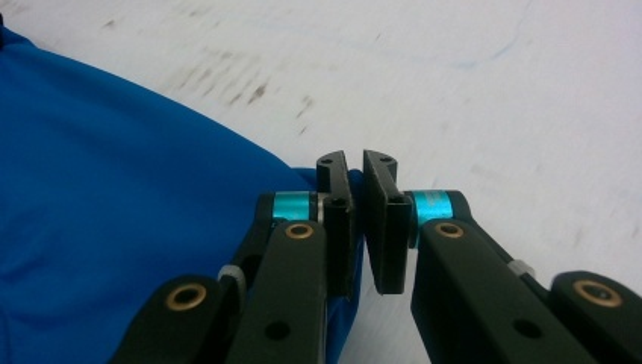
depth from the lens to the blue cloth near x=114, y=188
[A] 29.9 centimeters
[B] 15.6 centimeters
[B] 15.6 centimeters
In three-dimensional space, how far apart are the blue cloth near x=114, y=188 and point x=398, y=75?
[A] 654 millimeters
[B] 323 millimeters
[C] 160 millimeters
[C] 160 millimeters
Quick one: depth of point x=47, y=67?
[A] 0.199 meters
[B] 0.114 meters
[A] 0.199 meters
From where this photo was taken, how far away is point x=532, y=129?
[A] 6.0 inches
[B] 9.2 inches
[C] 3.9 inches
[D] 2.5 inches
[A] 6.0 inches
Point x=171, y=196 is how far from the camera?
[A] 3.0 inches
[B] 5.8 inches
[B] 5.8 inches
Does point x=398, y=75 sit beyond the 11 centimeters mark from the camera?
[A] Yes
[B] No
[A] Yes
